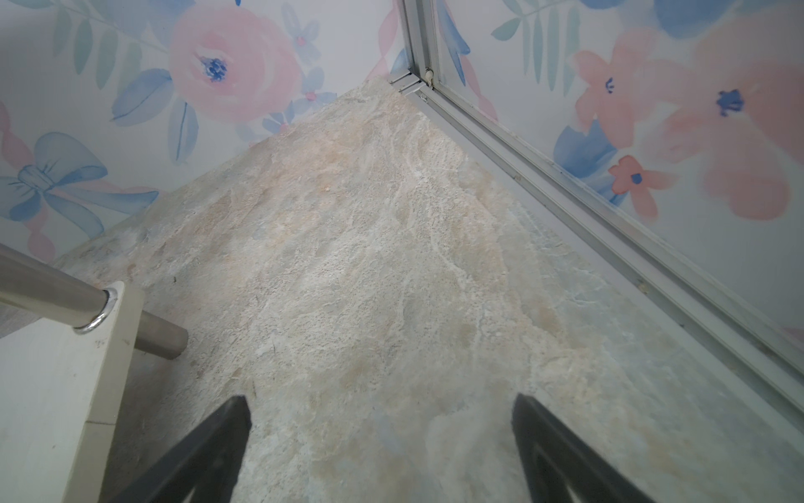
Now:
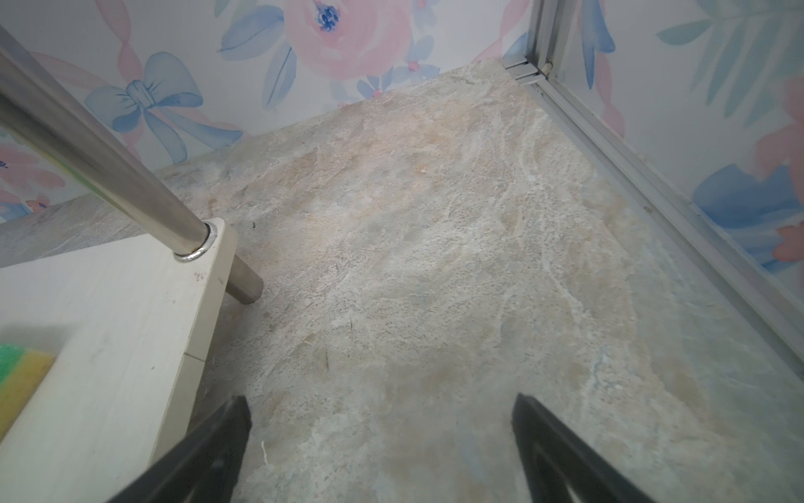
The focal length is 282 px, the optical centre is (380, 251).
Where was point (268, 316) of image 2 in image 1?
[195, 364]
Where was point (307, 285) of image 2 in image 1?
[230, 323]
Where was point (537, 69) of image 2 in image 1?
[419, 78]
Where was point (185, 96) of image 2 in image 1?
[87, 170]
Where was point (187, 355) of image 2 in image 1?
[90, 422]
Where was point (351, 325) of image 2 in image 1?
[274, 348]
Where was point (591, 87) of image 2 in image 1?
[465, 84]
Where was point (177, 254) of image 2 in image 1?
[77, 328]
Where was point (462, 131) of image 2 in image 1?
[358, 145]
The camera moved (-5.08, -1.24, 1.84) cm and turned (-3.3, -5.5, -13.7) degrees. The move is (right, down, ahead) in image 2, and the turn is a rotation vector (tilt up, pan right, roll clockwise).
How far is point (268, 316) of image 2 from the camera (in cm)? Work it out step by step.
Same point in image 1: (195, 364)
Lens distortion: small
Without the rotation = (195, 364) rotated by (3.3, 5.5, 13.7) degrees = (216, 300)
Parallax in x = 216 - 268 = -52 px
Pixels from centre = 216 - 380 = -164 px
Depth = (focal length · move right - pixels from centre · move ahead) / parallax = (282 · (-5.08) - (-164) · 1.84) / (-52) = (-1432.56 - (-301.76)) / (-52) = -1130.8 / (-52) = 21.7 cm
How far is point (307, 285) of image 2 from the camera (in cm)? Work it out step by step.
Same point in image 1: (230, 323)
Lens distortion: small
Without the rotation = (230, 323) rotated by (3.3, 5.5, 13.7) degrees = (254, 271)
Parallax in x = 254 - 307 = -53 px
Pixels from centre = 254 - 380 = -126 px
Depth = (focal length · move right - pixels from centre · move ahead) / parallax = (282 · (-5.08) - (-126) · 1.84) / (-53) = (-1432.56 - (-231.84)) / (-53) = -1200.72 / (-53) = 22.7 cm
